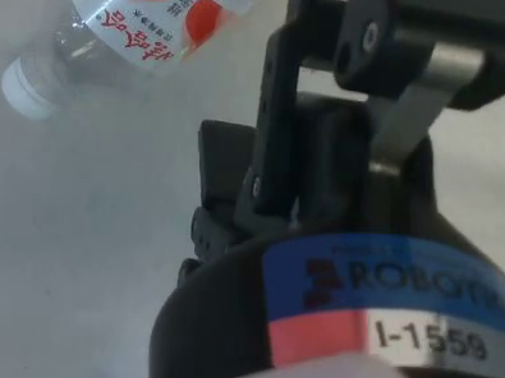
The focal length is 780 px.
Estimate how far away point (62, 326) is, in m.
0.57
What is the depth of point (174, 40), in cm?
32.2
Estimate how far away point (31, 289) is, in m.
0.54
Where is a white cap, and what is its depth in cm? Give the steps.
Position in the image: (36, 107)
Edge pixels: (6, 71), (43, 119)
Apparent size = √((43 − 6)² + (119 − 71)²) = 61 px
Physical size ≈ 2.9 cm
Depth = focal length × physical size ÷ apparent size = 780 × 2.9 ÷ 61 = 37.1 cm
